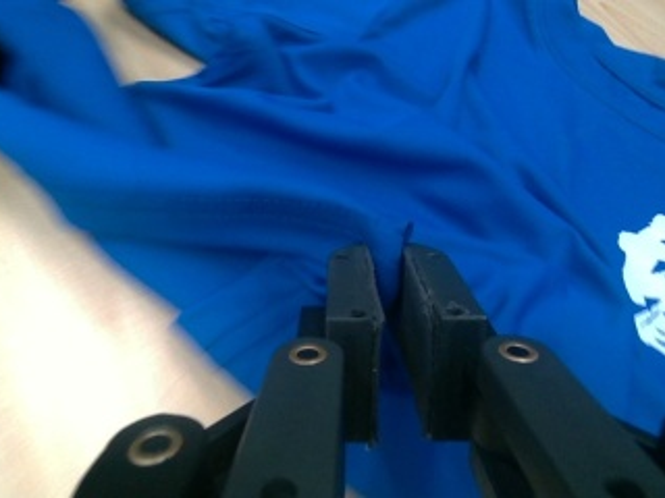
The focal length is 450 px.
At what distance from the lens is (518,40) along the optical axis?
8.79 inches

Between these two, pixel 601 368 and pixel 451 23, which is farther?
pixel 451 23

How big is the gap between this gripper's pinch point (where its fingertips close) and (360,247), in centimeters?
1.5

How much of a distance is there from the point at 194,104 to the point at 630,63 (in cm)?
20.8

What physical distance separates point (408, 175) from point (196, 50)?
0.361 ft

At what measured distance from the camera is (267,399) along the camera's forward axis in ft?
0.20

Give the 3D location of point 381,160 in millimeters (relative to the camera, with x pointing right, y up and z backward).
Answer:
(19, 34, -171)

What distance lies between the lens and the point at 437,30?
0.22m

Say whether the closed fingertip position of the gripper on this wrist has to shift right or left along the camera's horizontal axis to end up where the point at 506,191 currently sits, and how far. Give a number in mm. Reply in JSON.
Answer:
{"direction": "right", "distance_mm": 53}

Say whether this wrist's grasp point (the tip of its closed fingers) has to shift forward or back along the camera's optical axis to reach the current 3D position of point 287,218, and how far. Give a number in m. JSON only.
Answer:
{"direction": "forward", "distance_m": 0.025}

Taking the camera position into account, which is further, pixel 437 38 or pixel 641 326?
pixel 437 38

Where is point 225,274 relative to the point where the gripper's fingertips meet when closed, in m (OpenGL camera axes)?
(-0.044, -0.001, -0.027)

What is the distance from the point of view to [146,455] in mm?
57

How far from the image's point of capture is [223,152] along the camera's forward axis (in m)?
0.17

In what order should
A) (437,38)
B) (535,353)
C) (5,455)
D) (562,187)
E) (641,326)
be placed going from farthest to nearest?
(437,38) > (562,187) > (641,326) > (5,455) > (535,353)

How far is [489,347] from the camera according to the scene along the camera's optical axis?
0.233 ft

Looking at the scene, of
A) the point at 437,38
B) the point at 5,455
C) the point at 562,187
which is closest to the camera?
the point at 5,455

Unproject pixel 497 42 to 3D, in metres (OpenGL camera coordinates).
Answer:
(0.082, 0.103, -0.221)

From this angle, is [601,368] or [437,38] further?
[437,38]

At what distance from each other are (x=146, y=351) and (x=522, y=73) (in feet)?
0.66

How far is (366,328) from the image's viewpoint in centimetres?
7.8

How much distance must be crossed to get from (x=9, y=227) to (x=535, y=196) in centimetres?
19.0

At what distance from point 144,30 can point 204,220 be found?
0.13 meters

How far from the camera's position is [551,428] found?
0.177ft

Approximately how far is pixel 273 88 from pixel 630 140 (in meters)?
0.16

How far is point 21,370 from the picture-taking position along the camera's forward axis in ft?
0.44

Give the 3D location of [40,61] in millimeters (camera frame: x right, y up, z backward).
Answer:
(-97, 62, -150)
